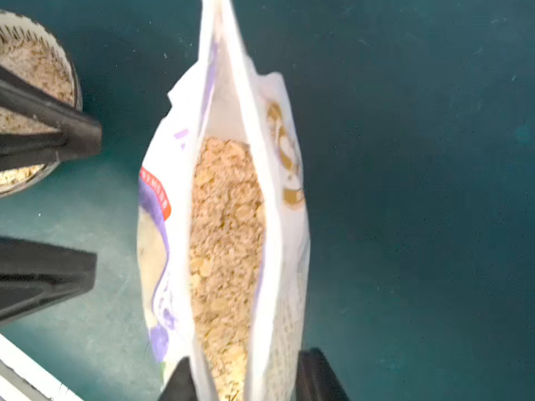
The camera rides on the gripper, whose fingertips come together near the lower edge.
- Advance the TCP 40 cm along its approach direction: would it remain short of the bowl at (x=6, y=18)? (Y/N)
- N
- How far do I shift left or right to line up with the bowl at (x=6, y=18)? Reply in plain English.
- Roughly 15.6 cm to the left.
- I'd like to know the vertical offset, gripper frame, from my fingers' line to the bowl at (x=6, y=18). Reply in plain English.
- 6.2 cm up relative to the gripper axis.
